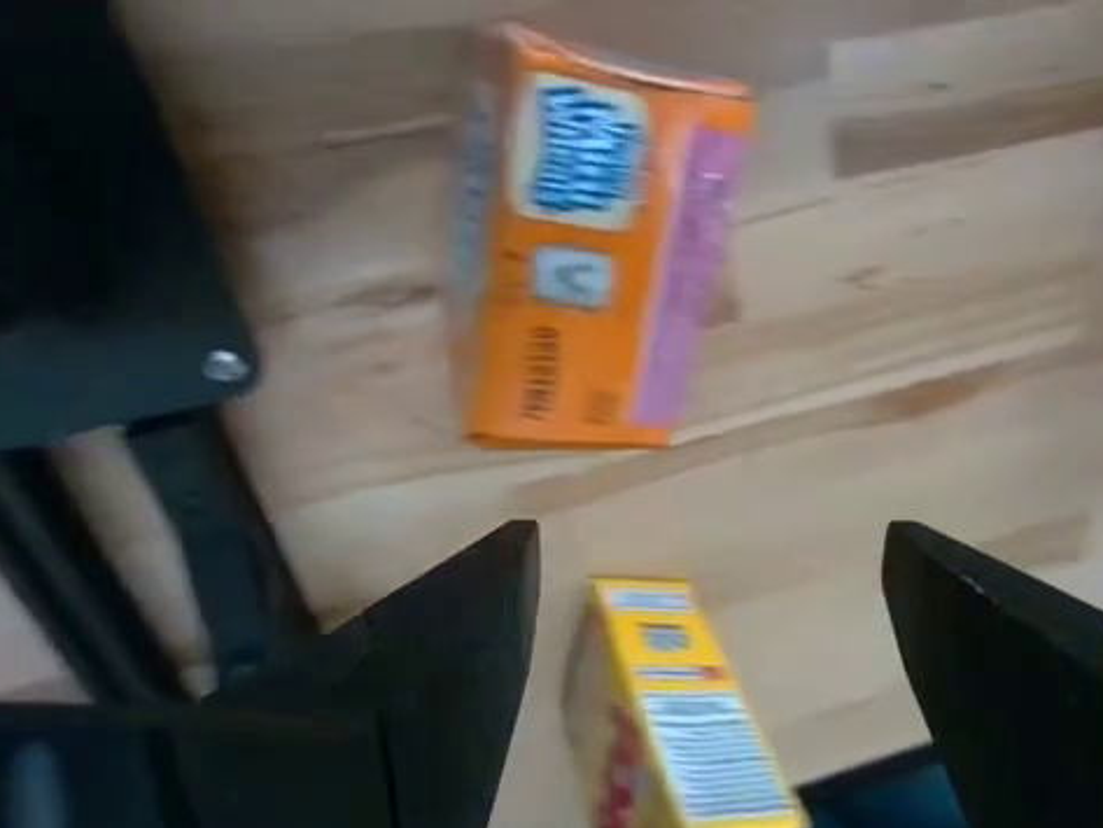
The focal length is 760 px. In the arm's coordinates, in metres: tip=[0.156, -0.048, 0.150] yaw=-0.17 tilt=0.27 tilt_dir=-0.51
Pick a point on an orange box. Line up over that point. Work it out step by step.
Orange box: at (591, 234)
Going straight down, the gripper lands at: (650, 434)
Offset right in the picture ≈ -0.010 m
Offset up in the picture ≈ 0.039 m
Picture right, in the arm's axes = (cos(yaw), sin(yaw)) = (cos(-0.17), sin(-0.17)) = (0.986, -0.169)
Picture up, in the arm's axes = (-sin(yaw), cos(yaw)) = (0.169, 0.986)
Move = offset right * picture right + offset up * picture up = -0.010 * (0.986, -0.169) + 0.039 * (0.169, 0.986) = (-0.003, 0.040) m
Target = tip + move = (0.156, -0.048) + (-0.003, 0.040) = (0.153, -0.008) m
Length of the move = sqrt((-0.003)^2 + 0.040^2) = 0.040 m
Lined up before moving (within 0.02 m)? 0.040 >= 0.02, so no
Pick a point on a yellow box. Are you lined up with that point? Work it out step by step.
Yellow box: at (684, 724)
Going straight down, the gripper lands at: (650, 434)
Offset right in the picture ≈ 0.023 m
Offset up in the picture ≈ -0.131 m
Picture right, in the arm's axes = (cos(yaw), sin(yaw)) = (cos(-0.17), sin(-0.17)) = (0.986, -0.169)
Picture up, in the arm's axes = (-sin(yaw), cos(yaw)) = (0.169, 0.986)
Move = offset right * picture right + offset up * picture up = 0.023 * (0.986, -0.169) + (-0.131) * (0.169, 0.986) = (0.001, -0.133) m
Target = tip + move = (0.156, -0.048) + (0.001, -0.133) = (0.157, -0.181) m
Length of the move = sqrt(0.001^2 + (-0.133)^2) = 0.133 m
Lined up (within 0.02 m)? 0.133 >= 0.02, so no
